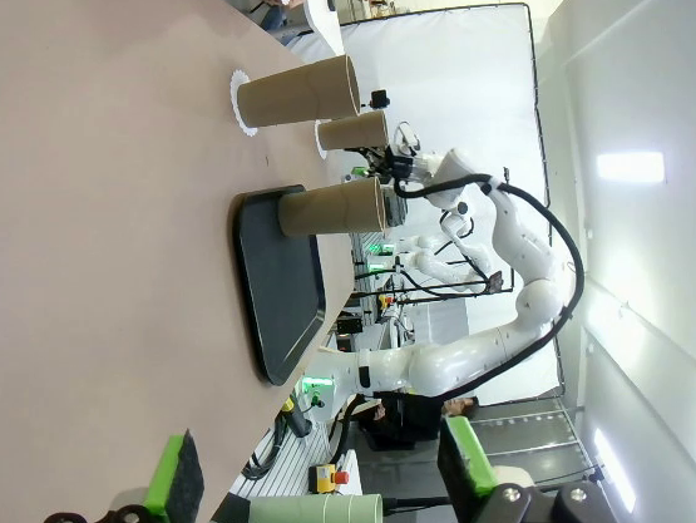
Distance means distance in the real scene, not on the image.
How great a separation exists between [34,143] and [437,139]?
3.54m

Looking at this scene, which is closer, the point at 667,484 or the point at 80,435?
the point at 80,435

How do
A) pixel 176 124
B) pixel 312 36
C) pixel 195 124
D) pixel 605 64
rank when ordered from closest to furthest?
pixel 176 124 → pixel 195 124 → pixel 605 64 → pixel 312 36

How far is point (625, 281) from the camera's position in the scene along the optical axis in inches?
116.94

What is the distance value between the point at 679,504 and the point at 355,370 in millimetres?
2486

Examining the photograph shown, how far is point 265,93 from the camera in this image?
57.0 cm

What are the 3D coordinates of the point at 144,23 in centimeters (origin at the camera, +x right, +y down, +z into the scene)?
(-19.4, -23.3, 36.8)

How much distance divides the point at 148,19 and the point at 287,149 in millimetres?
423

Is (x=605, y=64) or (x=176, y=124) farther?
(x=605, y=64)

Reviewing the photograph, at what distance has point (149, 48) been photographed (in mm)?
378

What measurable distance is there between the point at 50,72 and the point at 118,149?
0.09m

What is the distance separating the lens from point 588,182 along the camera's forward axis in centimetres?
350.7

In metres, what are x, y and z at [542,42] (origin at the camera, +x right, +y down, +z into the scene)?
(1.769, -1.979, 3.526)

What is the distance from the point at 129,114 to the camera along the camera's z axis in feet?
1.14

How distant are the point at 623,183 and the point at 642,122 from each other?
54.5cm

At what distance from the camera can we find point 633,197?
270.8 centimetres

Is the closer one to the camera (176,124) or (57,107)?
(57,107)

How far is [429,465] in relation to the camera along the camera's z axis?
13.042ft

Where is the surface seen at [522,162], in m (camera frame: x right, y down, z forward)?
(1.456, -0.827, 3.552)

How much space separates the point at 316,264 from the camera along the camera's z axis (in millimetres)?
868

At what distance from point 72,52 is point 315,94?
0.33 metres

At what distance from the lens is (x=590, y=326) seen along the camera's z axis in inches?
145.03

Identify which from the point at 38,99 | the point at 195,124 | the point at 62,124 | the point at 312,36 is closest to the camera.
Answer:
the point at 38,99
